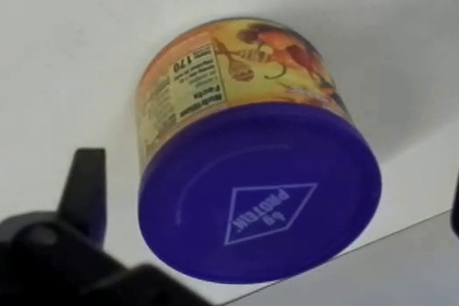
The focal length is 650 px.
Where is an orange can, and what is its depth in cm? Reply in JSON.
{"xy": [258, 147], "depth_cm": 21.8}
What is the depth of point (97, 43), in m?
0.258
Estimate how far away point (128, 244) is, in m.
0.339
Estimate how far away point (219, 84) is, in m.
0.226
